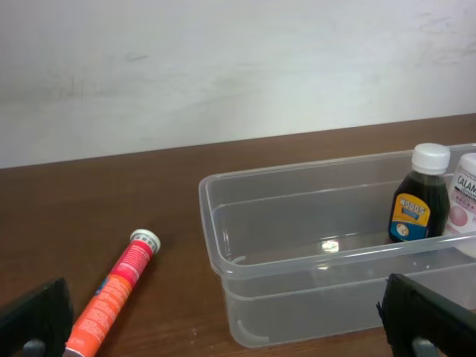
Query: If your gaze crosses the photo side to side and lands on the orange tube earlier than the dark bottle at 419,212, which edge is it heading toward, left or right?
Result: Right
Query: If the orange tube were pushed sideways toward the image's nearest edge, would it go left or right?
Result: Left
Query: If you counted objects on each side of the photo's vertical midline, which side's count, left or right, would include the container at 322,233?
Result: Right
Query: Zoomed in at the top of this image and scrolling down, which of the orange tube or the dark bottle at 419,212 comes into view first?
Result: The dark bottle
